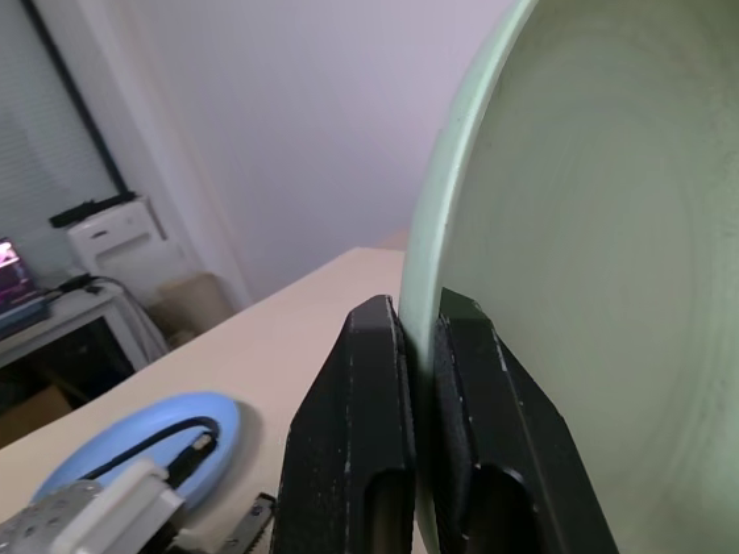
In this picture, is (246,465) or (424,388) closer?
(424,388)

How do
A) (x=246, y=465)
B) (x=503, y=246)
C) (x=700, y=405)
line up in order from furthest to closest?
(x=246, y=465), (x=700, y=405), (x=503, y=246)

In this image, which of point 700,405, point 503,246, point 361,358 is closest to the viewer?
point 361,358

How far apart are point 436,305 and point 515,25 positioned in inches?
1.76

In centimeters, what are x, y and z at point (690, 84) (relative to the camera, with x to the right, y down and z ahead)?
(9.3, -5.6, 15.0)

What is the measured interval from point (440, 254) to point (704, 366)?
14.8 centimetres

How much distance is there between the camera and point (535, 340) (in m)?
0.124

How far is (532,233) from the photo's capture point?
0.120 metres

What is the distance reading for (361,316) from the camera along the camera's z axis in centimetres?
7.8

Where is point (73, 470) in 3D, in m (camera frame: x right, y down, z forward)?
(-0.282, 0.185, 0.485)

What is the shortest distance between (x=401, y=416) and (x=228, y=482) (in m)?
0.408

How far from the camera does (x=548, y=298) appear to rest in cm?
12.5

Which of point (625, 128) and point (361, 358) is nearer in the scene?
point (361, 358)

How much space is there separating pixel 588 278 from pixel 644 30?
0.065 metres

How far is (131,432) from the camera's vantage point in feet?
1.694

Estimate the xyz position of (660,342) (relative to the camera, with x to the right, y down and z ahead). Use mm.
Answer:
(92, 21, 165)

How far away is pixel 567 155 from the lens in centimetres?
12.5

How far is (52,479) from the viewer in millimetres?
480

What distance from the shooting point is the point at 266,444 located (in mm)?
455

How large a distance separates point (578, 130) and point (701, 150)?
0.065 metres

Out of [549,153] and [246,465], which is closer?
[549,153]

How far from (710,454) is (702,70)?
0.123 m

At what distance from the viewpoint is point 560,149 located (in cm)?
12.3
